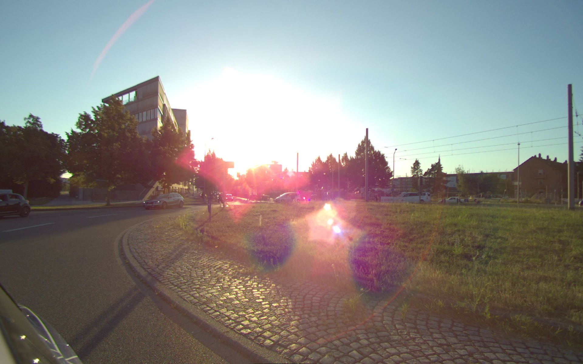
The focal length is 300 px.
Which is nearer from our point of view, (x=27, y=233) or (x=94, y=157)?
(x=27, y=233)

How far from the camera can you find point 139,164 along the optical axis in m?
37.0

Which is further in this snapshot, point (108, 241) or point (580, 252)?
point (108, 241)

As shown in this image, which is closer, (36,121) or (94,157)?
(36,121)

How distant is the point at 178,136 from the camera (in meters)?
44.0

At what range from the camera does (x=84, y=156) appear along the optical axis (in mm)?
35588

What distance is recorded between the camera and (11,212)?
17.4m

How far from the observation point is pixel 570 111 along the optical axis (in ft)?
67.3

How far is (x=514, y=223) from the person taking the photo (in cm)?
1031

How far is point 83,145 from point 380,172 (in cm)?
5626

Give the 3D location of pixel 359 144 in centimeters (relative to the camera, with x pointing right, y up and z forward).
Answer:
(1754, 871, 7384)

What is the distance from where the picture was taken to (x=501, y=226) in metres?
9.52

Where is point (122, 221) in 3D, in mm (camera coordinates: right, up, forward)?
(-8270, -1973, 15255)

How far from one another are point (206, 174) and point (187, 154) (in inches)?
1021

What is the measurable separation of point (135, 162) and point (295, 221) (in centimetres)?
3218

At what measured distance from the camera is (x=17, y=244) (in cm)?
835

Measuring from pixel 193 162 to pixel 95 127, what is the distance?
13.3 m

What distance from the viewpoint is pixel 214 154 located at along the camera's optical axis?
240 ft

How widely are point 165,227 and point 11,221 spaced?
419 inches

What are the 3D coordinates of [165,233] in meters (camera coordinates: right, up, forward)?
(-3.97, -1.66, 9.92)

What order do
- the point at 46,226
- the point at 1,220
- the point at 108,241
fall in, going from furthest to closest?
the point at 1,220 > the point at 46,226 > the point at 108,241

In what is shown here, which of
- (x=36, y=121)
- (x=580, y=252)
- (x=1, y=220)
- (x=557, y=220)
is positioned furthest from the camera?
(x=36, y=121)

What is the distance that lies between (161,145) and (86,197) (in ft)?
84.4
